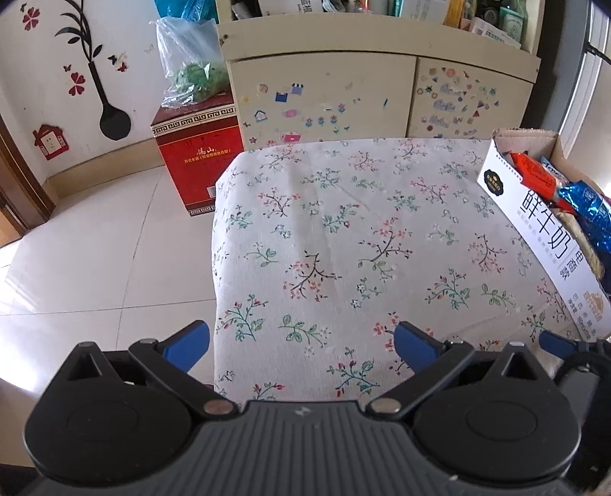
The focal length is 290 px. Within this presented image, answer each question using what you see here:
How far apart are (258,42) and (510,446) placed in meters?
0.42

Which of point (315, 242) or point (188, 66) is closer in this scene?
point (315, 242)

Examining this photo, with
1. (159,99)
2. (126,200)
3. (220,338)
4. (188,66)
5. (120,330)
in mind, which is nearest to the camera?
(220,338)

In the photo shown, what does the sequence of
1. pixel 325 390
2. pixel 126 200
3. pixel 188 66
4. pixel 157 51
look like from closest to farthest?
pixel 325 390
pixel 188 66
pixel 157 51
pixel 126 200

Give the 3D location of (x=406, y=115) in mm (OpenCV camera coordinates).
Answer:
(169, -228, 399)

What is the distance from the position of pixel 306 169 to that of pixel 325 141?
8.4cm

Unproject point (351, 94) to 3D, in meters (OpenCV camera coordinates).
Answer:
(0.073, -0.240, 0.368)

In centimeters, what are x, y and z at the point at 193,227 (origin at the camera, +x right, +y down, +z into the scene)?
(-29.5, -7.6, 72.9)

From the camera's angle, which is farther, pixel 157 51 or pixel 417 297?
pixel 157 51

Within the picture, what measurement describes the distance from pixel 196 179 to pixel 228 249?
1.448 feet

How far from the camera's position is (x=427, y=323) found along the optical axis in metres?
0.23

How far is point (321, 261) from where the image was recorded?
0.28m

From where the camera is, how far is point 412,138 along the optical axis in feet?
1.42

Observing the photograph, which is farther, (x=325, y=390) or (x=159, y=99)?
(x=159, y=99)

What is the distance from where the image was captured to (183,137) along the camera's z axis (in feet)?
1.85

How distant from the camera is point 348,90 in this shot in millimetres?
363

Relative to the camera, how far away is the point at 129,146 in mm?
851

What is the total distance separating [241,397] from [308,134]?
378 millimetres

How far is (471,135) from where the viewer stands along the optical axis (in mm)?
431

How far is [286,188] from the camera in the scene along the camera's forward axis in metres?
0.36

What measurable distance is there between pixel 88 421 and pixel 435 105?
1.708 feet

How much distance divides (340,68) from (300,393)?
39.6cm

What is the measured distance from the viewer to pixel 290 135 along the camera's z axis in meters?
0.42
